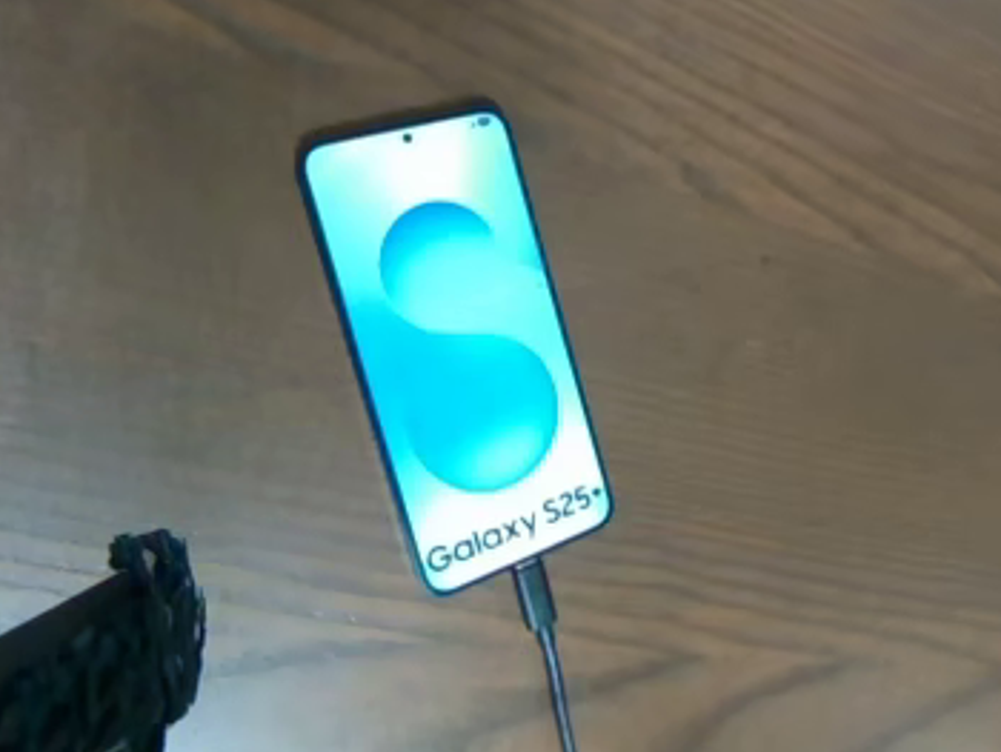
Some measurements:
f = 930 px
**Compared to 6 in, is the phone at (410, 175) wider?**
No.

